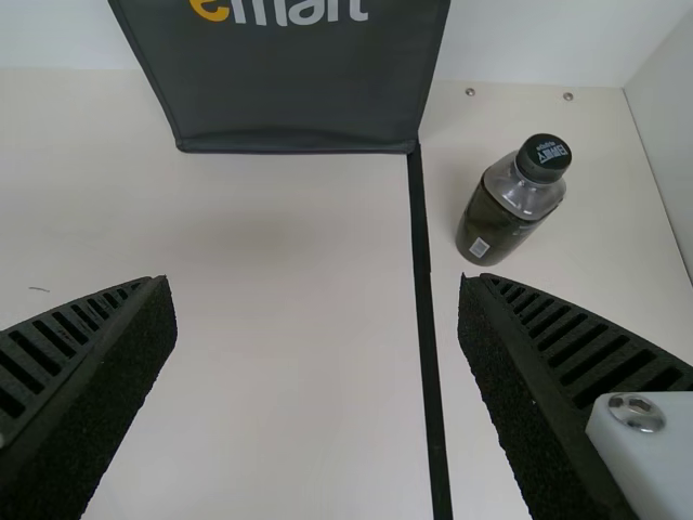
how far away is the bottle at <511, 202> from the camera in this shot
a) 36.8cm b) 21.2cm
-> a)
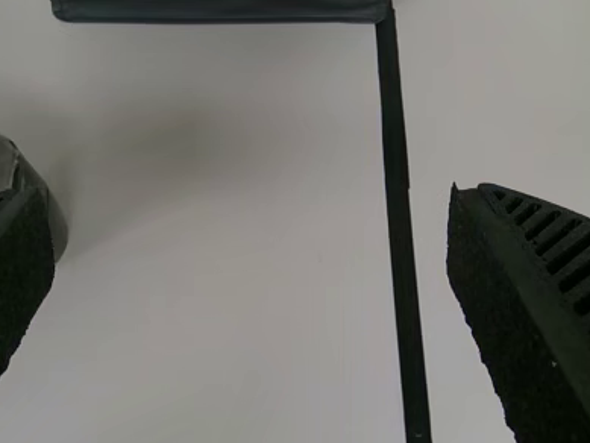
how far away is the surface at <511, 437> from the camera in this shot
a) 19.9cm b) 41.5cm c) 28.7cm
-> b)
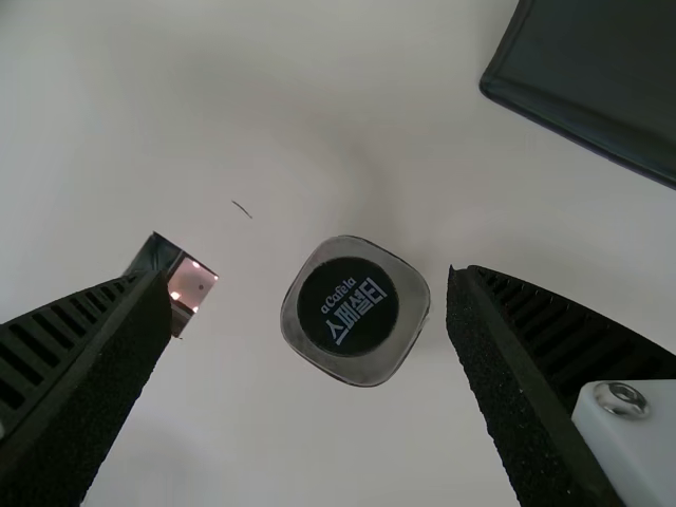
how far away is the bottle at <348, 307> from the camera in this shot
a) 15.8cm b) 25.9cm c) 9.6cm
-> a)
